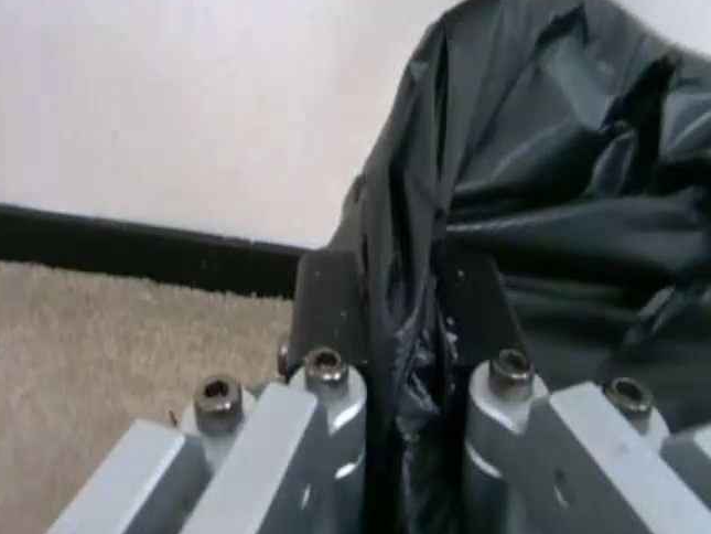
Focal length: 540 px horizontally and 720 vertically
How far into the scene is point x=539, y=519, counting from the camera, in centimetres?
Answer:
8.8 cm.
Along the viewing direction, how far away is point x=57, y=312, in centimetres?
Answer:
53.9 cm.
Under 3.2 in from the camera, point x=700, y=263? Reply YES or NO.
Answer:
NO.
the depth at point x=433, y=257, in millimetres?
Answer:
121 mm.
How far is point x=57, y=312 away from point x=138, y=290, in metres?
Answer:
0.080 m.
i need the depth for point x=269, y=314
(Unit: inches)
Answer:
23.8 in.
